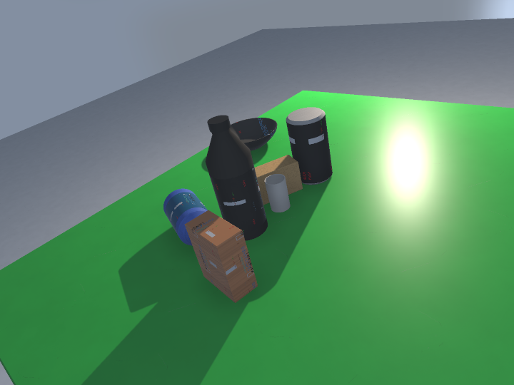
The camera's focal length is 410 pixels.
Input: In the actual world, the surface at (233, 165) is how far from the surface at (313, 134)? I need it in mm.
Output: 174 mm
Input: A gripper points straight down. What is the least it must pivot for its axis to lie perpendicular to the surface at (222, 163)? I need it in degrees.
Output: 62 deg
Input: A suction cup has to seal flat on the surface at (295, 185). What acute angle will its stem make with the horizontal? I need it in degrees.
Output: 0 deg
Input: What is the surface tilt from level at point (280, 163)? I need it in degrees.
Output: 1 deg
